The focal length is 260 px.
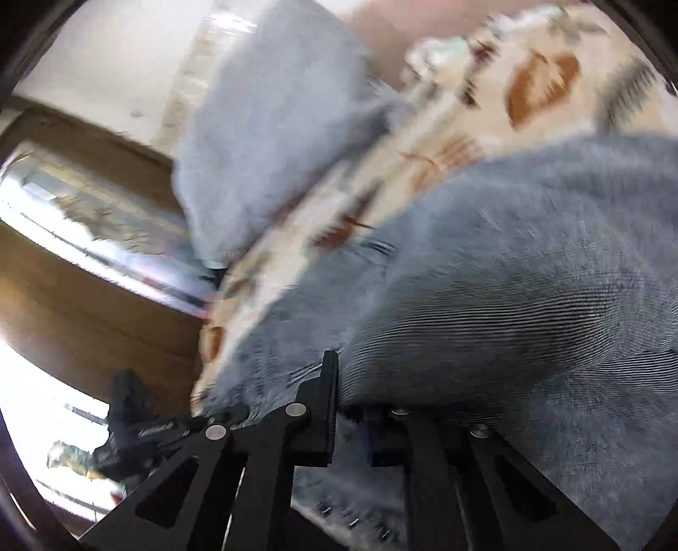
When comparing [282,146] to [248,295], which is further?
[248,295]

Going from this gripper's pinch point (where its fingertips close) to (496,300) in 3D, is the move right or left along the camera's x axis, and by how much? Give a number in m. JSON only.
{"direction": "right", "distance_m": 0.052}

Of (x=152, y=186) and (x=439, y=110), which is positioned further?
(x=152, y=186)

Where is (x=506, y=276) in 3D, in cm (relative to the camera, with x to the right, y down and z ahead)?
(6.0, -0.5, 8.2)

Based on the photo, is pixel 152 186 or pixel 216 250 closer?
pixel 216 250

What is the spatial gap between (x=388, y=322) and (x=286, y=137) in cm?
38.0

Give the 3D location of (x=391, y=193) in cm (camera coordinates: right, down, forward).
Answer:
(5.4, -11.0, 27.8)

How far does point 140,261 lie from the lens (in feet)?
2.363

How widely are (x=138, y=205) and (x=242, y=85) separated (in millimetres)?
719

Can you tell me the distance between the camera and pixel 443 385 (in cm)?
8.1

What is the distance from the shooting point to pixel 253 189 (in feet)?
1.435

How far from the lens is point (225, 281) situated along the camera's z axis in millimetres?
620

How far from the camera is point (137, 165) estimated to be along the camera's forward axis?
2.394 feet

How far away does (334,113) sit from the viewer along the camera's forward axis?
0.309 metres

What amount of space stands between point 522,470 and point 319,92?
43.1 centimetres

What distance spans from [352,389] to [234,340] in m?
0.429

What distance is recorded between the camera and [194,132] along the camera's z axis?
0.439 metres

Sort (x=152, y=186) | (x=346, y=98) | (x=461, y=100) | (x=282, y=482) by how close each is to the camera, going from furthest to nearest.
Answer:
(x=152, y=186) > (x=346, y=98) > (x=461, y=100) > (x=282, y=482)

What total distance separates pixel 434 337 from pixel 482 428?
3.6cm

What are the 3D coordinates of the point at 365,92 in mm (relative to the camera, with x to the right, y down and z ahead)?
(31, -281, 292)

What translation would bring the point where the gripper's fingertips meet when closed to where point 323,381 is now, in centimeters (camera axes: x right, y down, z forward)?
(-0.9, -0.2, -3.3)

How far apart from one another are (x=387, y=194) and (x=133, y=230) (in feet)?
3.055

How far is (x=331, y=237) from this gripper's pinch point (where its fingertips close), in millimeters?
234

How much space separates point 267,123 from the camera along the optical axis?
360 mm

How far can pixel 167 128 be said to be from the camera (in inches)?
29.64

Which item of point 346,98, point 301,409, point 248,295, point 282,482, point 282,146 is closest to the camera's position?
point 282,482

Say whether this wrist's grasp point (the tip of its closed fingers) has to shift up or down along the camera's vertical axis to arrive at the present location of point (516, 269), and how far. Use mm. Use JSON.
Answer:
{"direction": "up", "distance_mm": 45}
